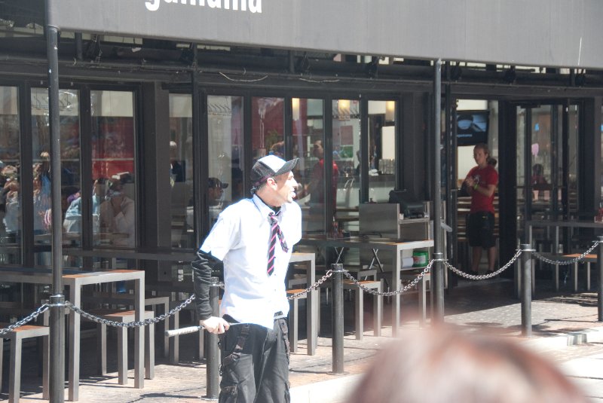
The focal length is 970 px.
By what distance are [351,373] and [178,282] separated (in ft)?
6.98

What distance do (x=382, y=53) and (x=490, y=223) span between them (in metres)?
6.75

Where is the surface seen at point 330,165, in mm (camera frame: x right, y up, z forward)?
(396, 494, 13305)

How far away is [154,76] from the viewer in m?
10.8

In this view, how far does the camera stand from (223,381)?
607cm

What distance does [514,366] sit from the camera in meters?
1.23

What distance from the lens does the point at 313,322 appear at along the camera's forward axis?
32.9 feet

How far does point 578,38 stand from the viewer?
11.3m

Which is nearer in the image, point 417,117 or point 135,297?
point 135,297

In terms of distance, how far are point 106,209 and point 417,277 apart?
3618 mm

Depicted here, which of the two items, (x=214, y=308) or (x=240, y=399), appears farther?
(x=214, y=308)

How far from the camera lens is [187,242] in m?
11.7

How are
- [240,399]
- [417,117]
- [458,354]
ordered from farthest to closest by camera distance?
[417,117] > [240,399] > [458,354]

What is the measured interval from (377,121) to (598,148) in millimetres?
3979

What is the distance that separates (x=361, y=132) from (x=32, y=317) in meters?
7.28

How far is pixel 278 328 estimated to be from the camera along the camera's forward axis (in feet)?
20.6

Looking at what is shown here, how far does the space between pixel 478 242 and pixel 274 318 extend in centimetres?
966

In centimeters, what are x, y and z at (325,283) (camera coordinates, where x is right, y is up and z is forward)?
(27, -93, 1107)

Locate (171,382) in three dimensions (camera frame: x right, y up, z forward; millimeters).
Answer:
(-1169, -1626, 8758)

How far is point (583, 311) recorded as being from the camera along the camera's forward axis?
1289cm

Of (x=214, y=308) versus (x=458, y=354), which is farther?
(x=214, y=308)

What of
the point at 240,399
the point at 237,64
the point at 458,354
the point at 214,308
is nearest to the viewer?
the point at 458,354

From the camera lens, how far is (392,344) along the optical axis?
1339 millimetres
